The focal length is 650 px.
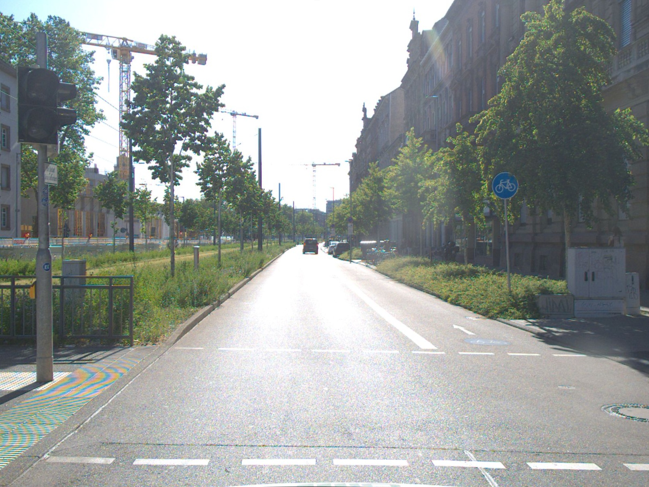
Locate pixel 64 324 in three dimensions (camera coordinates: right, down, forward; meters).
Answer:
(-3.71, 1.09, 9.29)

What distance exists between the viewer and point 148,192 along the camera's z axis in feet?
181

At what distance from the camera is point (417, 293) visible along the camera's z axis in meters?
21.2

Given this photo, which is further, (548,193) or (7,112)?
(7,112)

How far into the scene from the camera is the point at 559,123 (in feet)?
51.7

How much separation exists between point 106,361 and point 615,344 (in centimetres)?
759

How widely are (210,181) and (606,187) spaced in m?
15.7

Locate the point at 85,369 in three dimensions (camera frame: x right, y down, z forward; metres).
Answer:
(-2.78, 1.40, 7.59)

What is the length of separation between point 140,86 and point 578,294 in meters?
11.1

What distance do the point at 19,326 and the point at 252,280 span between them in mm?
15531

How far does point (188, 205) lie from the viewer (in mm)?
75926

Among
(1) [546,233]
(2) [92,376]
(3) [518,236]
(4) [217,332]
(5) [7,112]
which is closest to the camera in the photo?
(2) [92,376]

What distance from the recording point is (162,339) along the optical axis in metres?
9.94

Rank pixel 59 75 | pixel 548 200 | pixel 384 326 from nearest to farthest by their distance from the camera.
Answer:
1. pixel 59 75
2. pixel 384 326
3. pixel 548 200

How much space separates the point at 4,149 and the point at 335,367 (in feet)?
175

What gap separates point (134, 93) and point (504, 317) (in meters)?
10.3

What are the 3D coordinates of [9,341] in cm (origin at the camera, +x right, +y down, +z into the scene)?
(-468, 139, 965)

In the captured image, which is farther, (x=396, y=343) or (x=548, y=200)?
(x=548, y=200)

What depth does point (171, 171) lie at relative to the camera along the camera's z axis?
54.0 feet

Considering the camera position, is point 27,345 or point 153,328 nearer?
point 27,345

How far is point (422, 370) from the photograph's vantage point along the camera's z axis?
26.4ft

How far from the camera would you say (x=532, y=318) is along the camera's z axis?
13804 mm

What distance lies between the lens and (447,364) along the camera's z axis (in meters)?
8.50
